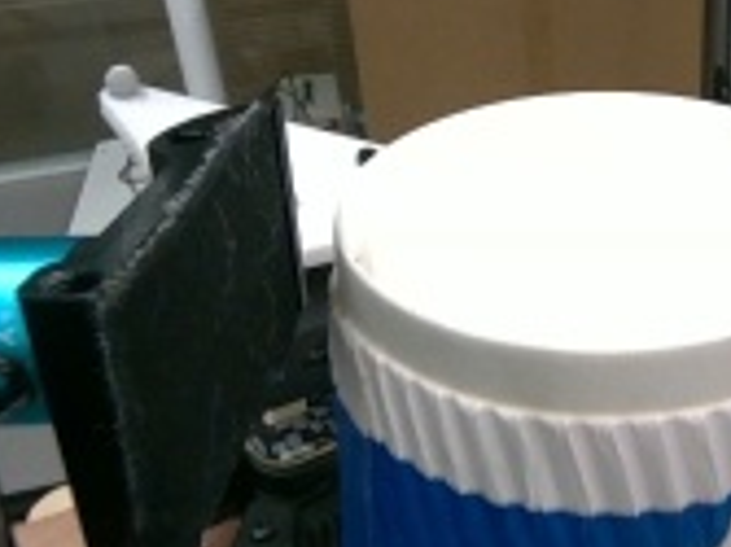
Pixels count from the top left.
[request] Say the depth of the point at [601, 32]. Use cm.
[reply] 189.3 cm
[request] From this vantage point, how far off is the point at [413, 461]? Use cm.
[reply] 8.4 cm
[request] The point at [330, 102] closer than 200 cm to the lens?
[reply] No
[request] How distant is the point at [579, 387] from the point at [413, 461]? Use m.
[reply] 0.018 m
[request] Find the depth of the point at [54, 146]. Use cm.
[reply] 272.1 cm
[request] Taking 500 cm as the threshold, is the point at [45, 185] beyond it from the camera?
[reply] No
